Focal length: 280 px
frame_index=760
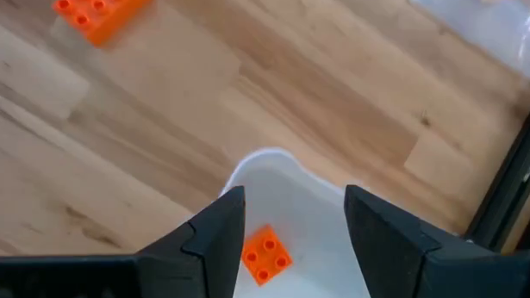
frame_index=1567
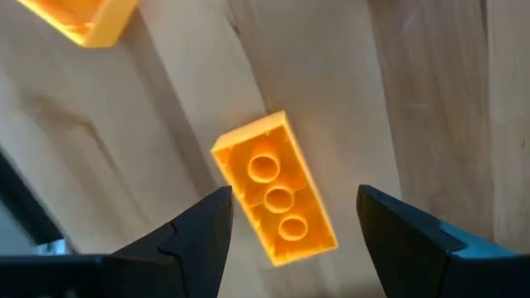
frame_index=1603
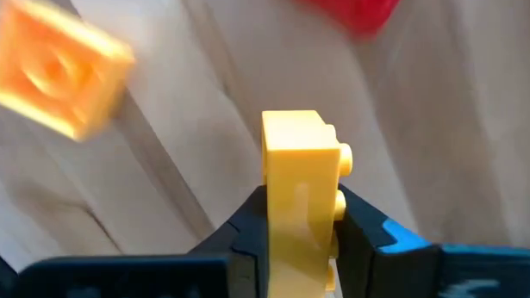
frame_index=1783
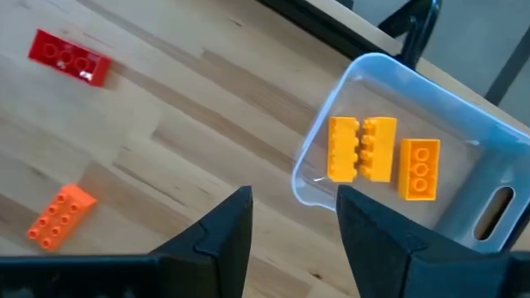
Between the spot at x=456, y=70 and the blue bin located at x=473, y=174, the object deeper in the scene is the spot at x=456, y=70.
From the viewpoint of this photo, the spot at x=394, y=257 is 64 millimetres away.
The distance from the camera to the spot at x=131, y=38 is 295 millimetres.
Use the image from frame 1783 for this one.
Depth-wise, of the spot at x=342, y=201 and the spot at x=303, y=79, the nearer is the spot at x=342, y=201.
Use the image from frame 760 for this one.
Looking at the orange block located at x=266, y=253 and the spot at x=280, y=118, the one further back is the spot at x=280, y=118.
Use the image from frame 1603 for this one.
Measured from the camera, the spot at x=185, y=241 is 136 millimetres away.
